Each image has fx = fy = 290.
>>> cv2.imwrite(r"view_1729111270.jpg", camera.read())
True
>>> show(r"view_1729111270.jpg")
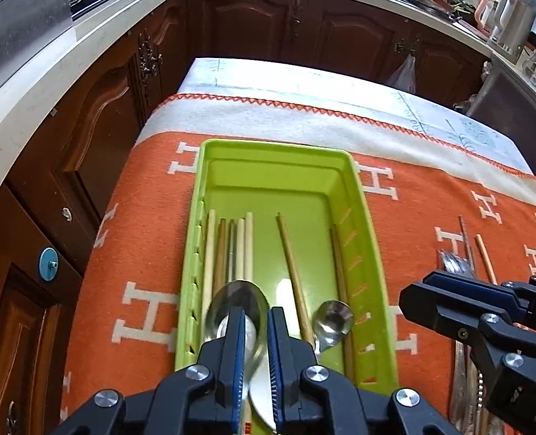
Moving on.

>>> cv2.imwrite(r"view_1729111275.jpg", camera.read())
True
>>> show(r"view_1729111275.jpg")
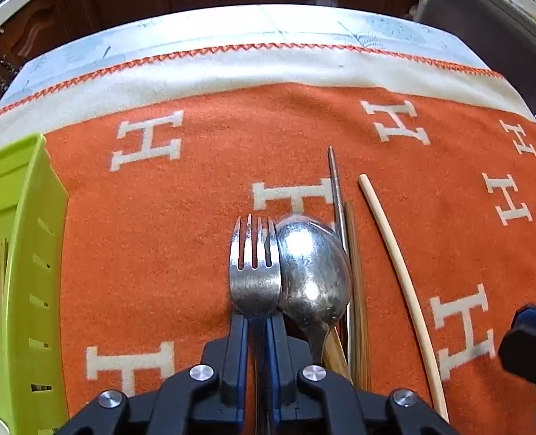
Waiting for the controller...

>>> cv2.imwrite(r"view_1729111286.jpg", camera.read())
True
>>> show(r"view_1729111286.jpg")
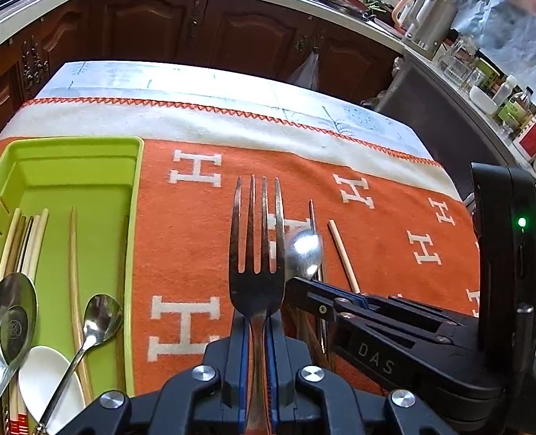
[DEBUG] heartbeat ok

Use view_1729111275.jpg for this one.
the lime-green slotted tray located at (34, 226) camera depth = 10.8 cm
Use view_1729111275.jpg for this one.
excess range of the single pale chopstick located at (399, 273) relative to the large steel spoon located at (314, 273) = 2.2 cm
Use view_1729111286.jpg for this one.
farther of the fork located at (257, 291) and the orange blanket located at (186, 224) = the orange blanket
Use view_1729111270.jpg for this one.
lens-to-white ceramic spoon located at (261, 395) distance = 14.8 cm
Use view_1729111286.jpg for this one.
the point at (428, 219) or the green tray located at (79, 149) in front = the green tray located at (79, 149)
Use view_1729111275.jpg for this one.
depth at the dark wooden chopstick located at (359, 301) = 12.8 cm
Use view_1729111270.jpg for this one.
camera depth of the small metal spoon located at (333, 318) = 18.0 cm
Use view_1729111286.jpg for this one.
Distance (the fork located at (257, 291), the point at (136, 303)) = 10.6 cm
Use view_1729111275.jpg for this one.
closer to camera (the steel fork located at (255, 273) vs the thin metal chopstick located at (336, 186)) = the steel fork
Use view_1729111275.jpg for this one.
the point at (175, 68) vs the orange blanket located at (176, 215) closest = the orange blanket located at (176, 215)
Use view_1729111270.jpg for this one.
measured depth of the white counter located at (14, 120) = 15.6 cm
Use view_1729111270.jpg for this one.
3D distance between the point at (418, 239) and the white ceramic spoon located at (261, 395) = 19.4 cm
